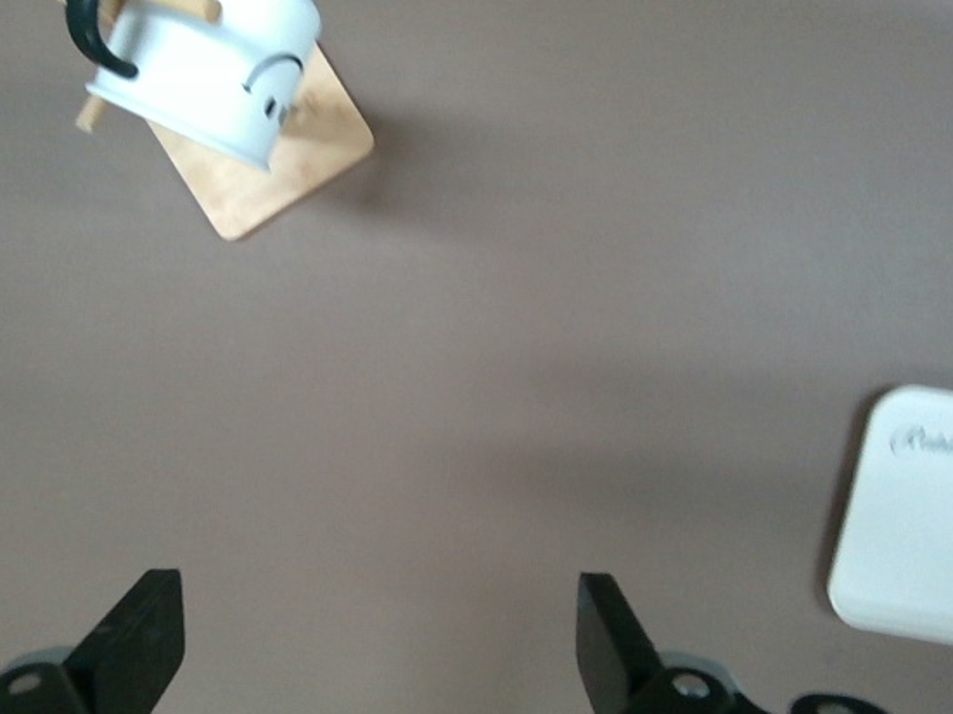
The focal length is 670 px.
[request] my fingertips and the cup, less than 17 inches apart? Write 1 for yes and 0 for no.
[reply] 1
